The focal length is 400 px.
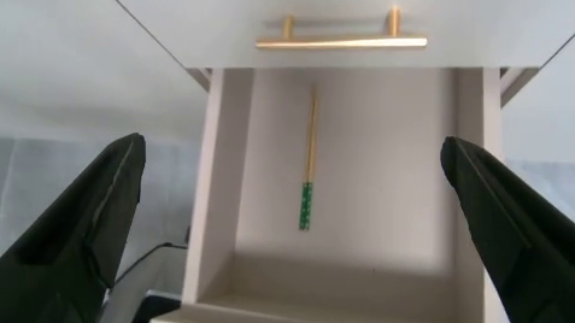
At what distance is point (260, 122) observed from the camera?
0.617 m

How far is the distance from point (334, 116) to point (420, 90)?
0.131 metres

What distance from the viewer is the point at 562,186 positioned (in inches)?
33.53

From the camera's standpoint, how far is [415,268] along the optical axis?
0.555 metres

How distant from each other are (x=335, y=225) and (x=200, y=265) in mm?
211

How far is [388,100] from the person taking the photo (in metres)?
0.598

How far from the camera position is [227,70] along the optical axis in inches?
19.87

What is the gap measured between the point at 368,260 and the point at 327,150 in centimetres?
17.1

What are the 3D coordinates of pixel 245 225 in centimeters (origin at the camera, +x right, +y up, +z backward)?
(-6.7, -10.0, -60.4)

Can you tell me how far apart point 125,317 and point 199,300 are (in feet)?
1.261

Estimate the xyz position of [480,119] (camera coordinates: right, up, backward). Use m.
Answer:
(0.219, 0.048, -0.459)

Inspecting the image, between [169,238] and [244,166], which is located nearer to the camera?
[244,166]

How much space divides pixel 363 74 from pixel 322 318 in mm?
355

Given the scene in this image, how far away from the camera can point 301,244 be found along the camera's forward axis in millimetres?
586

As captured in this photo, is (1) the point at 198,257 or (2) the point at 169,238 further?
(2) the point at 169,238

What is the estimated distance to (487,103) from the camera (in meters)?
0.448

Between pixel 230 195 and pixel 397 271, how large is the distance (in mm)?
257

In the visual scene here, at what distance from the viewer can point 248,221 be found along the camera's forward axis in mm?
604

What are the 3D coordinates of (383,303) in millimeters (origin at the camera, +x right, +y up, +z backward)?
(133, -198, -556)

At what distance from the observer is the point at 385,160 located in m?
0.585
